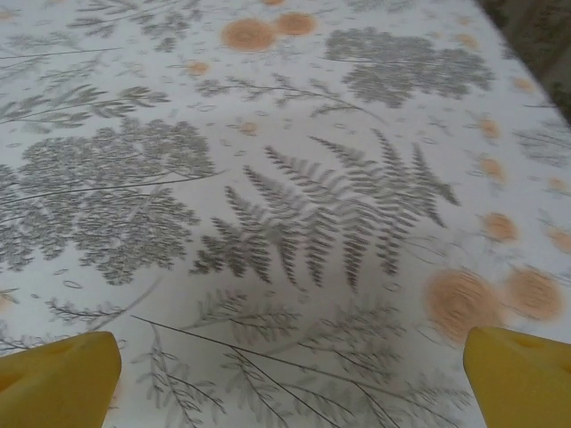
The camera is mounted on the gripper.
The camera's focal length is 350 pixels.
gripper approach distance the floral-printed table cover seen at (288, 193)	11.7 cm
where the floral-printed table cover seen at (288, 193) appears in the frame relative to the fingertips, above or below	above
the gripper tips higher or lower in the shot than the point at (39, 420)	higher
